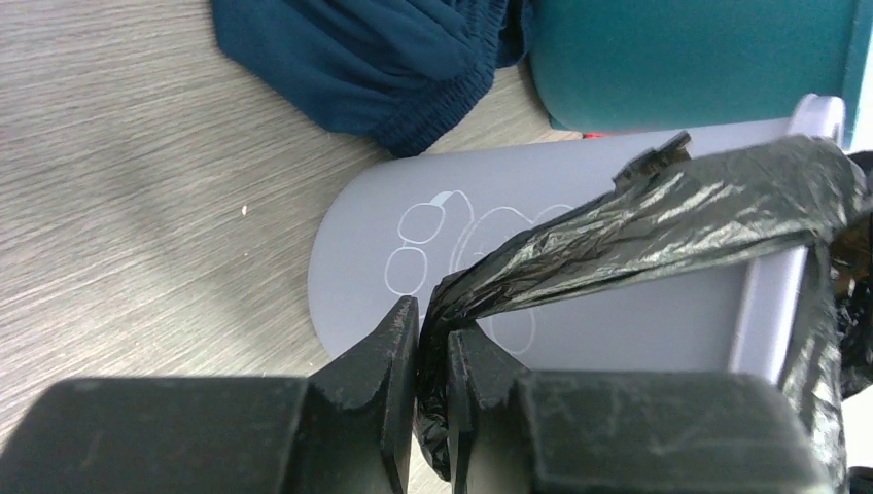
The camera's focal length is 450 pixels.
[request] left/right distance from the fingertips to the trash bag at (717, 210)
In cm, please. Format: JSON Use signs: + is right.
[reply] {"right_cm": 8.3}
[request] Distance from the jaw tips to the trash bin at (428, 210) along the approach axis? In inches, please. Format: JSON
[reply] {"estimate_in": 3.8}
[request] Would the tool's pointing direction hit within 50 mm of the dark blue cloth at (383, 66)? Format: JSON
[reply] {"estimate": true}
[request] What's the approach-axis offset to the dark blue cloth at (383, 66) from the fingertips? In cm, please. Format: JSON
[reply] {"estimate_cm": 19.5}
